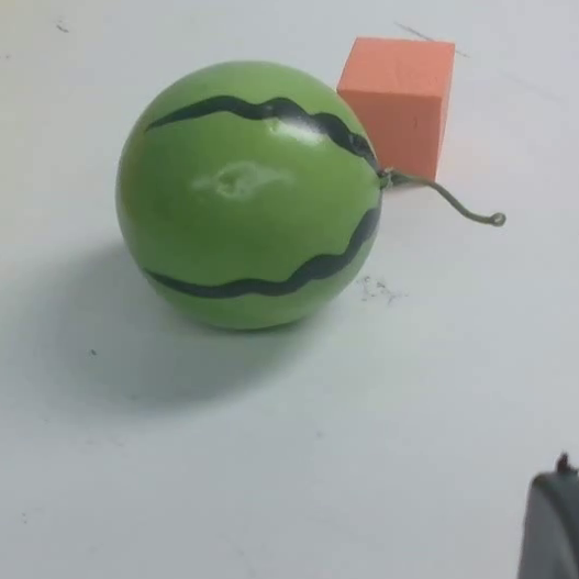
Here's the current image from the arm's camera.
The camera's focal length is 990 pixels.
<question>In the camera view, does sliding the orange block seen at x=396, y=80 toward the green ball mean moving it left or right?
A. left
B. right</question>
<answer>A.</answer>
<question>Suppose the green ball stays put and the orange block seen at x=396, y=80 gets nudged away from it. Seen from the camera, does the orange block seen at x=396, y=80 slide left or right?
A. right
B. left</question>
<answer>A.</answer>
